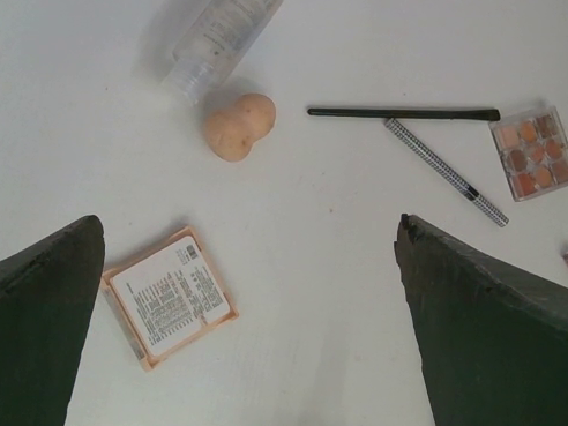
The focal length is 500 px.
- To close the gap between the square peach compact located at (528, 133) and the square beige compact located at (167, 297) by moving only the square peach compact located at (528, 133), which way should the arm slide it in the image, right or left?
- Left
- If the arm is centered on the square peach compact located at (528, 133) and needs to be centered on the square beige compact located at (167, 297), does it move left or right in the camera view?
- Left
